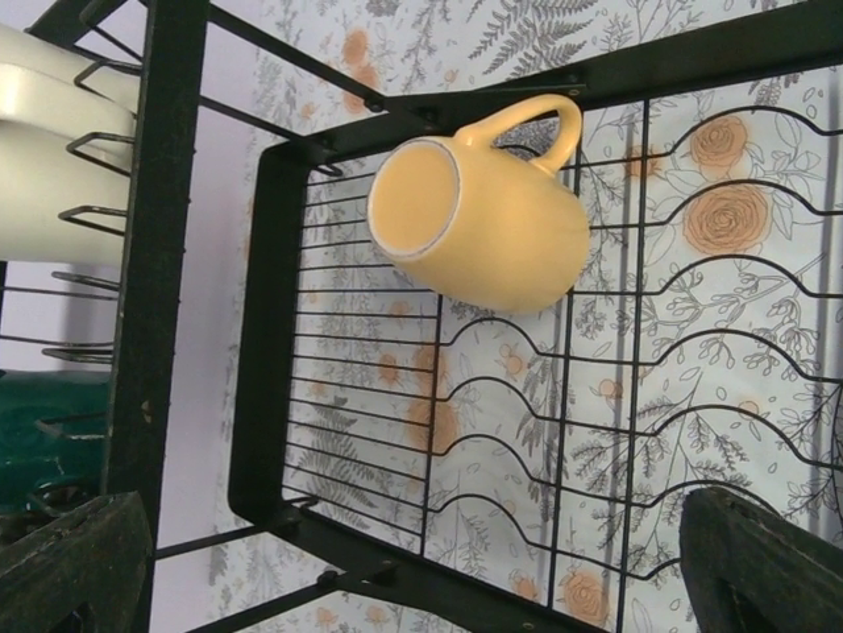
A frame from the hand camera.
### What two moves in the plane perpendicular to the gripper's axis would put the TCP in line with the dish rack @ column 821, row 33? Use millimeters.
Right: 166 mm and up: 78 mm

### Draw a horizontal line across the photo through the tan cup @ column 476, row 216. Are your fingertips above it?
No

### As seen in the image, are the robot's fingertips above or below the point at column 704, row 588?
Above

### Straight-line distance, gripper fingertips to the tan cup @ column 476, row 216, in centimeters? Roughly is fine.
17 cm

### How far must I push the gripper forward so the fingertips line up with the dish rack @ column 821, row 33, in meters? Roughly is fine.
0.18 m

